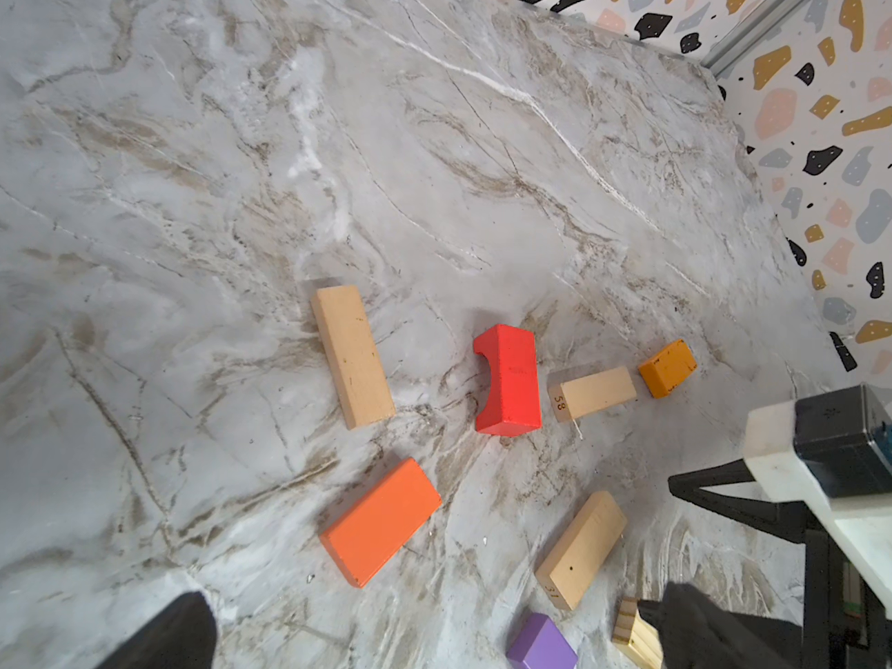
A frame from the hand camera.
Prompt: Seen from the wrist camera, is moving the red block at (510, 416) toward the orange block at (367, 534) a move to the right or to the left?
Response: Left

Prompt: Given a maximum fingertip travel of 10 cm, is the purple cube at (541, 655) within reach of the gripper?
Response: No

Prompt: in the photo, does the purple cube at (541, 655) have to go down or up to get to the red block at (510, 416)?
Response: Up

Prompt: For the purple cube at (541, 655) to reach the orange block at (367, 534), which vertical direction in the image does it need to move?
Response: Up

